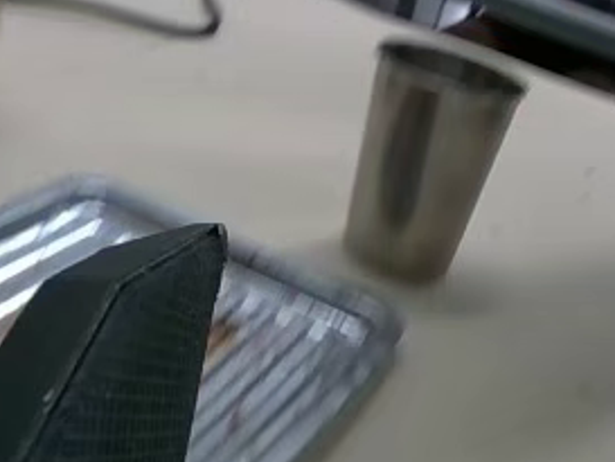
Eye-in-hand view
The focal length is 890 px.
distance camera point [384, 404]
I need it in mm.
280 millimeters
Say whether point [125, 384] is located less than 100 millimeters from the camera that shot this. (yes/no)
Yes
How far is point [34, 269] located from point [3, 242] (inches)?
0.7 inches
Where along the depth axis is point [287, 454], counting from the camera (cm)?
23.9 centimeters
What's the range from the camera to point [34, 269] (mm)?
301 millimeters
